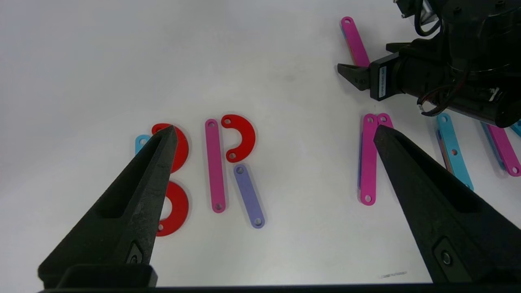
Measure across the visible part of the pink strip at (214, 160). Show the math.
Actual size ~ 13.0 cm
Opposite edges: (211, 118), (219, 213)
Apparent size = sqrt((219 - 211)**2 + (213 - 118)**2) = 95 px
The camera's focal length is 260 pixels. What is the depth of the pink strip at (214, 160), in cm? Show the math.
Distance = focal length * actual size / apparent size = 260 * 13.0 / 95 = 35.6 cm
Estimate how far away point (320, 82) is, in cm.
40.3
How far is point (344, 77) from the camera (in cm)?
40.7
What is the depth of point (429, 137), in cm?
38.5
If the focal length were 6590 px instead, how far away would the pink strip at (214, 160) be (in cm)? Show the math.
Distance = focal length * actual size / apparent size = 6590 * 13.0 / 95 = 901.8 cm
